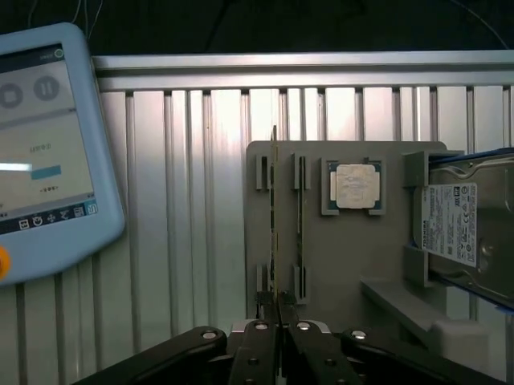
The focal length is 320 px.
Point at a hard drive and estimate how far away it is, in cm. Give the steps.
Location: (463, 216)
Opposite edges: (463, 156), (463, 288)
Span in the image = 288 - 156 = 132 px
Physical span ≈ 10.5 cm
Distance from the camera = focal length × physical span / span in the image = 320 × 10.5 / 132 = 25.5 cm
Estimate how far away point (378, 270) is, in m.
0.324
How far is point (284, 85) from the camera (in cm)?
32.9
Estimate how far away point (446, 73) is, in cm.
33.4
